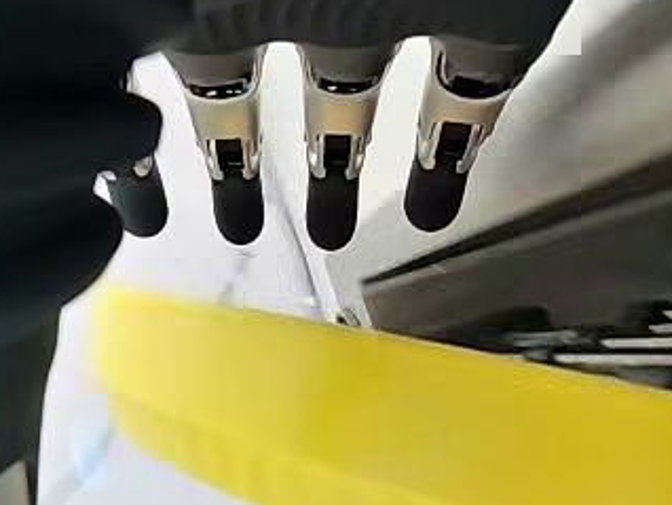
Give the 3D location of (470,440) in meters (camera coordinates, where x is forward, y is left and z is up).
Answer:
(0.114, -0.023, -0.033)

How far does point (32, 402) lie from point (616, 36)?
14.6 centimetres

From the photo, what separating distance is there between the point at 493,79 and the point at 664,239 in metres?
0.088

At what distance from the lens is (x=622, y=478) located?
0.348ft

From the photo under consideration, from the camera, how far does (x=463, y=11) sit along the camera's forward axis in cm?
9.1

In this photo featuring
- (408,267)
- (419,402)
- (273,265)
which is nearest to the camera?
(419,402)

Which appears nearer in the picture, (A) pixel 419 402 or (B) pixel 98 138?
(B) pixel 98 138

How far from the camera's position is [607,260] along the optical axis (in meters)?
0.205

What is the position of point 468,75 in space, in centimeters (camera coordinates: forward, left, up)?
(11.7, -2.2, 2.9)

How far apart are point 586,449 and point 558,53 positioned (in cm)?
10.8

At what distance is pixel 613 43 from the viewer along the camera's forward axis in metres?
0.161

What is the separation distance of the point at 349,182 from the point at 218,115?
0.041 metres

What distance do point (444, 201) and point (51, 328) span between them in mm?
114

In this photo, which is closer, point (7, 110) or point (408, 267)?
point (7, 110)

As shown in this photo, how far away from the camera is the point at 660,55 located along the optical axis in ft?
0.493

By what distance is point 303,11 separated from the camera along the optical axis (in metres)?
0.085

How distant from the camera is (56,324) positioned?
0.212 feet

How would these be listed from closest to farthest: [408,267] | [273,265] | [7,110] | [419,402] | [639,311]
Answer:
[7,110] < [419,402] < [639,311] < [408,267] < [273,265]

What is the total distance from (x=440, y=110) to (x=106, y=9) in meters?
0.087

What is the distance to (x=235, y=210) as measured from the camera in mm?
179

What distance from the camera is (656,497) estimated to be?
0.345 ft

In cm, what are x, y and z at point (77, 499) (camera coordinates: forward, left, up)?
(47.6, 19.6, -18.8)

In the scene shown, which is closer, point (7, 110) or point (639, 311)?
point (7, 110)
